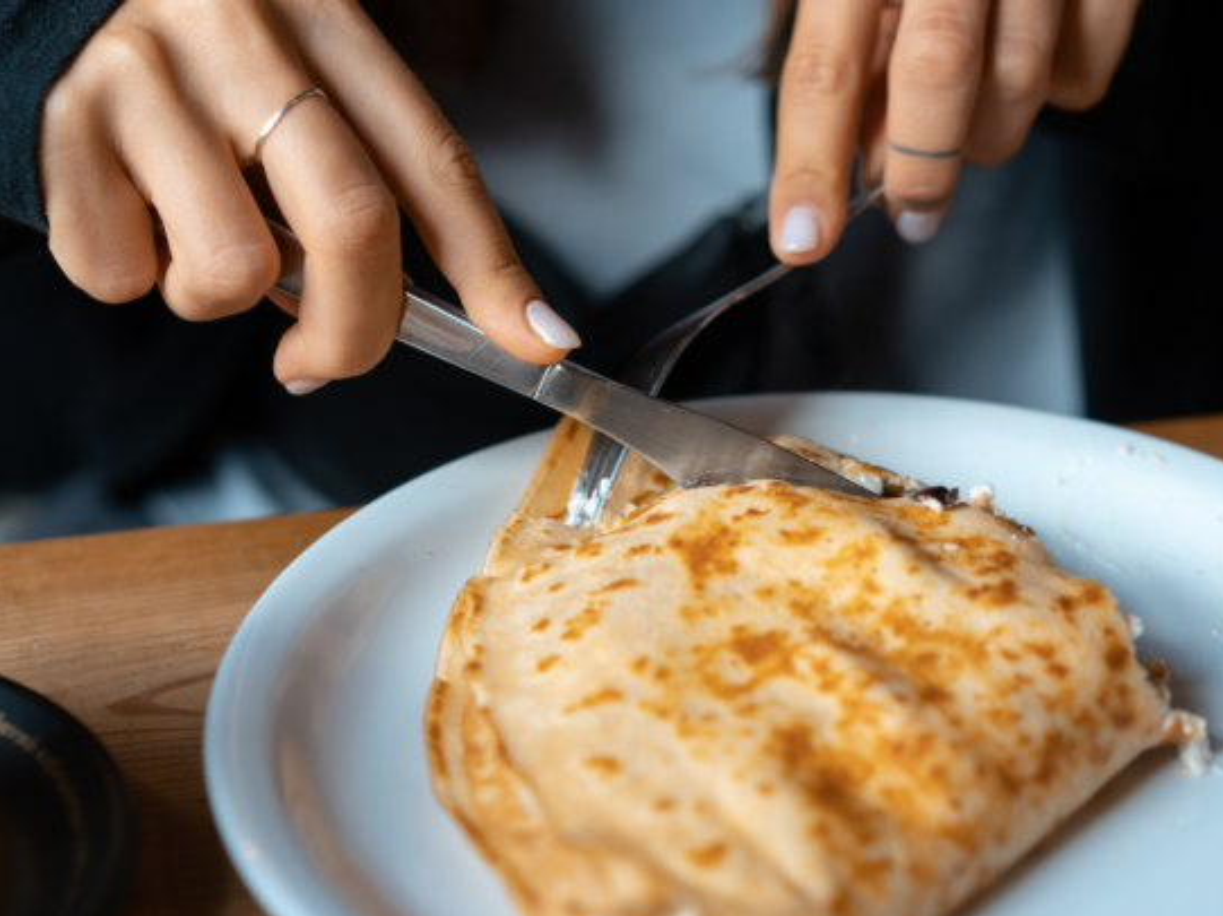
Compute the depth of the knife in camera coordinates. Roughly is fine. 29 centimetres
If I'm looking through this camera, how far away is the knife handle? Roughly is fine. 29 centimetres
